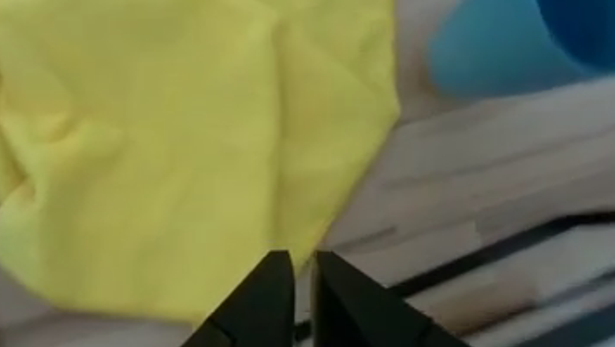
- closer one (pixel (7, 196), pixel (435, 269)): pixel (7, 196)
- pixel (605, 160) z distance from camera: 391 millimeters
- estimated depth of pixel (234, 75): 340 millimeters
